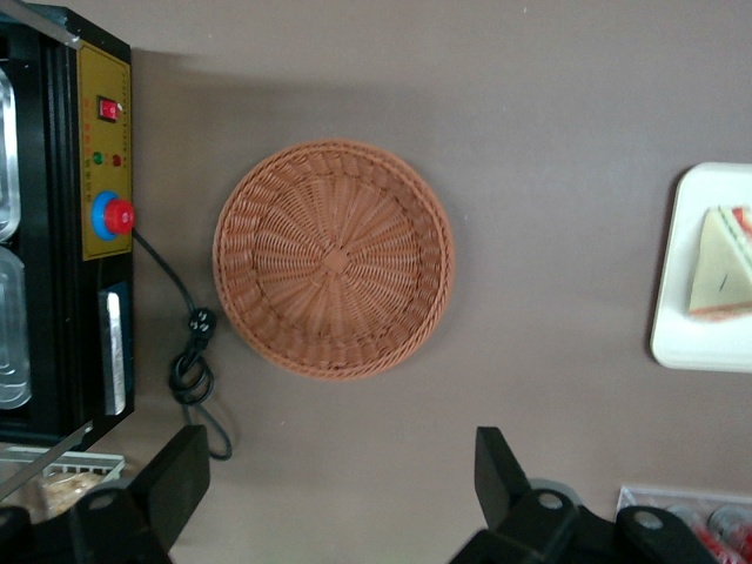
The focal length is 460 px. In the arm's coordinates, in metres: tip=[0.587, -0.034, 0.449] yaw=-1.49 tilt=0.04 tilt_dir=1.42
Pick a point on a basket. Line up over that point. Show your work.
Basket: pixel (333, 259)
Where the gripper would land: (381, 276)
Gap right in the picture ≈ -0.062 m
Gap up in the picture ≈ 0.023 m
Picture right, in the arm's axes = (cos(yaw), sin(yaw)) = (cos(-1.49), sin(-1.49)) = (0.081, -0.997)
Picture up, in the arm's axes = (-sin(yaw), cos(yaw)) = (0.997, 0.081)
Move = gap right * picture right + gap up * picture up = -0.062 * (0.081, -0.997) + 0.023 * (0.997, 0.081) = (0.018, 0.064) m
New position = tip + move = (0.587, -0.034) + (0.018, 0.064) = (0.605, 0.030) m
Distance to move = sqrt(0.018^2 + 0.064^2) = 0.066 m
Lined up before the move (within 0.02 m)? 0.066 >= 0.02, so no
